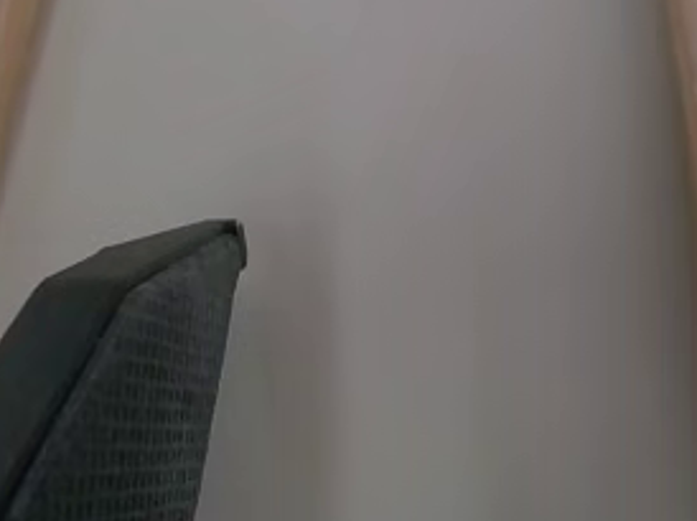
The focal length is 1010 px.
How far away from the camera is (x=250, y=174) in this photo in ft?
0.37

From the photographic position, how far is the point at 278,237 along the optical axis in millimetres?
111

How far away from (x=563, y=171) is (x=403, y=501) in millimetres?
37

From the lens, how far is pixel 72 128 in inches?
4.74

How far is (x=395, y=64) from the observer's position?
0.378 feet

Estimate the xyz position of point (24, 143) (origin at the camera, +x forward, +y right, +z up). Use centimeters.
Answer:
(12.1, -3.7, 1.3)

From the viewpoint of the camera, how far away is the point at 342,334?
105 mm

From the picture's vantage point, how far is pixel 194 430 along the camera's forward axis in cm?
9.0

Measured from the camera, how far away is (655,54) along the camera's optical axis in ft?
0.35

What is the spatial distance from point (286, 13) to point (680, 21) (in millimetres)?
46

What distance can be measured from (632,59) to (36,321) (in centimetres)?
6.8

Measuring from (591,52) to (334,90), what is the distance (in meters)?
0.03

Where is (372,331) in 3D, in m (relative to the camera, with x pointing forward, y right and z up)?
(0.105, 0.003, -0.007)

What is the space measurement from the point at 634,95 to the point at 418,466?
46 mm

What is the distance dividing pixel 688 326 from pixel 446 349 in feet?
0.08

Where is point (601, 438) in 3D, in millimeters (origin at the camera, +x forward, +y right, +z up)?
(96, 24, -17)

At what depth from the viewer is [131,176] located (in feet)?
0.38

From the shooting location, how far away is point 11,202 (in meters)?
0.12
